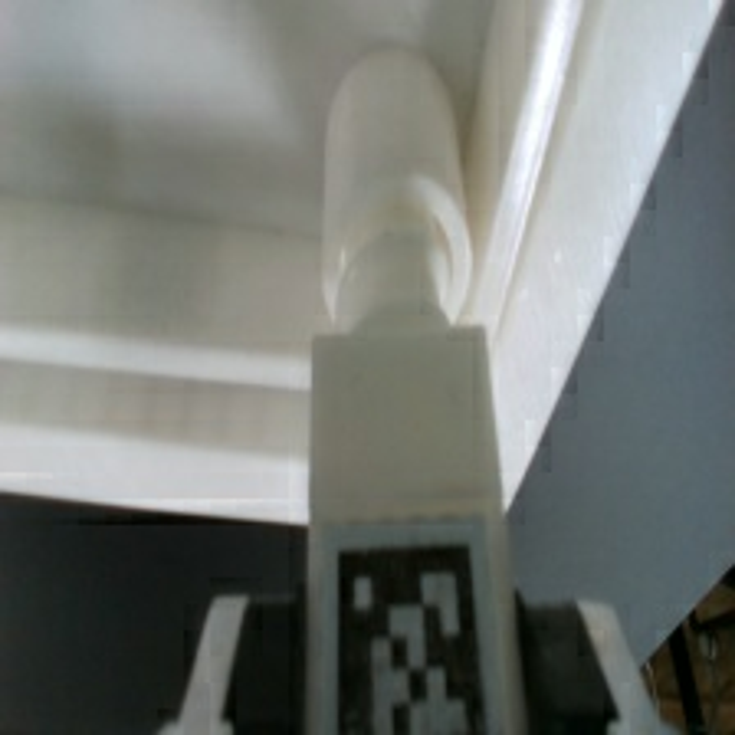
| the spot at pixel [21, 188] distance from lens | 13.4 cm |
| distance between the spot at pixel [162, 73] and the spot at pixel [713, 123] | 13.9 cm |
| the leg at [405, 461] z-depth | 7.7 cm |
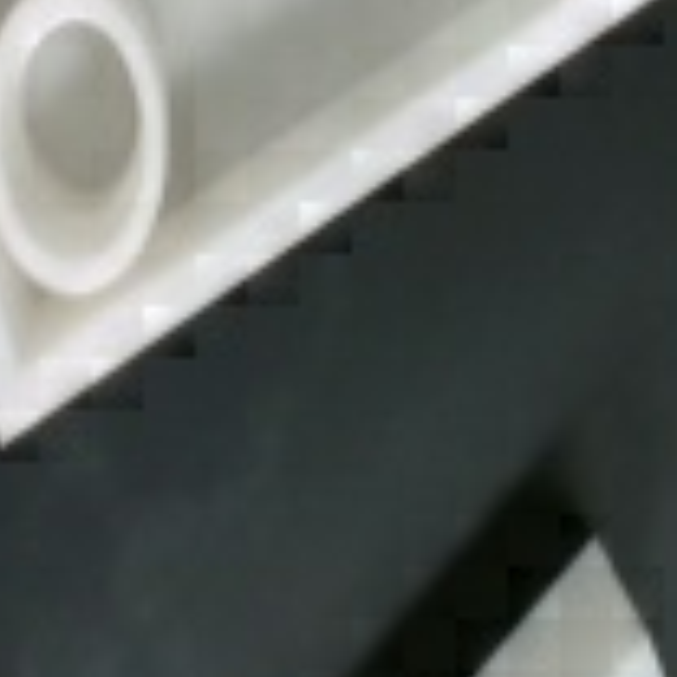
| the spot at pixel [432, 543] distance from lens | 24.1 cm |
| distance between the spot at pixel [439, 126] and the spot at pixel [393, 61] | 2.6 cm |
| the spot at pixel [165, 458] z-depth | 22.7 cm |
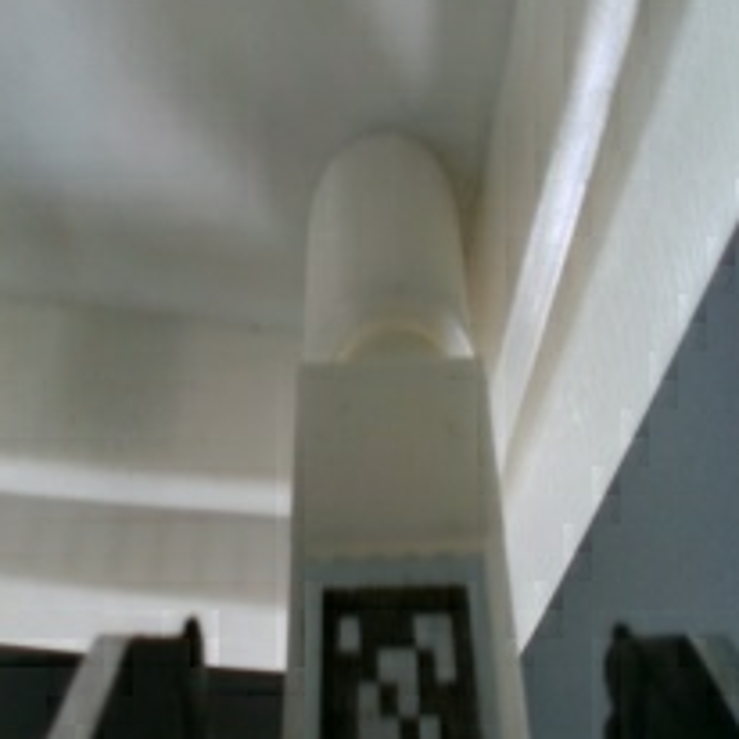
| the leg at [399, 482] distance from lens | 8.4 cm |
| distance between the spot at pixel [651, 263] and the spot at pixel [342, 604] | 6.0 cm |
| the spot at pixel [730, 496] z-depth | 17.9 cm |
